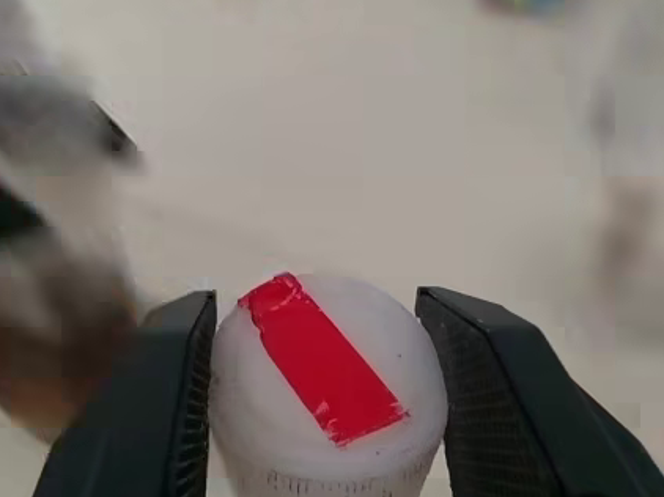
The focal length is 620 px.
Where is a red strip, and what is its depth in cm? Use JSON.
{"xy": [328, 409], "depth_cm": 7.7}
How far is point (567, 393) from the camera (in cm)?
6.6
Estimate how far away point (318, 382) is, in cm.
7.9
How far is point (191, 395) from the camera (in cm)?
7.0
